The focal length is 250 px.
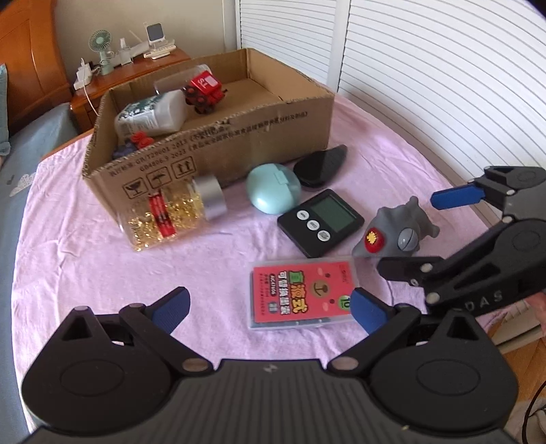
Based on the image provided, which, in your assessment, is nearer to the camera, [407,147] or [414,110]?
[407,147]

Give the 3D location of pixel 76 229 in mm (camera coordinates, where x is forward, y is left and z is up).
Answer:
(231, 221, 0)

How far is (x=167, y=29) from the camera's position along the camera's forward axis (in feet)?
2.835

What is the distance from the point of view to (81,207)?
9.88 inches

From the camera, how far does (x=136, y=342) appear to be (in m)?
0.072

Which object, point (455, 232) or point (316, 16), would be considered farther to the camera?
point (316, 16)

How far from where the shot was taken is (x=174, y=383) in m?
0.053

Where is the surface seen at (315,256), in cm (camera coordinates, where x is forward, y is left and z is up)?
(20.6, -3.7, -2.2)

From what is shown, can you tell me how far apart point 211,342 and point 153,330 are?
0.111 meters

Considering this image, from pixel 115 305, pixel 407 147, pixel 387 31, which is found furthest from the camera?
pixel 387 31

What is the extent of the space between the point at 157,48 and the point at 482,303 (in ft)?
3.940

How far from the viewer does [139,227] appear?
19.4 cm

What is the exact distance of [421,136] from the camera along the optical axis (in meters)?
0.463

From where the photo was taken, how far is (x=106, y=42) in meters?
0.646

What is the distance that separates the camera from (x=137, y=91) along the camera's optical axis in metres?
0.328

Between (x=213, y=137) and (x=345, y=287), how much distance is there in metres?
0.165

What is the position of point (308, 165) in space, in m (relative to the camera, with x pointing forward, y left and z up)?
(0.265, -0.041, 0.068)

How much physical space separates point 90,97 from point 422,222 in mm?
972

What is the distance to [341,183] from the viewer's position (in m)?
0.264

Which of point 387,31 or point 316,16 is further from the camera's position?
point 316,16

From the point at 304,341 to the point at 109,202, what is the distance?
20.3cm

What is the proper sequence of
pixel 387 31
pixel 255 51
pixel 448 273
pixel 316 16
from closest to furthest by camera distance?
1. pixel 448 273
2. pixel 255 51
3. pixel 387 31
4. pixel 316 16
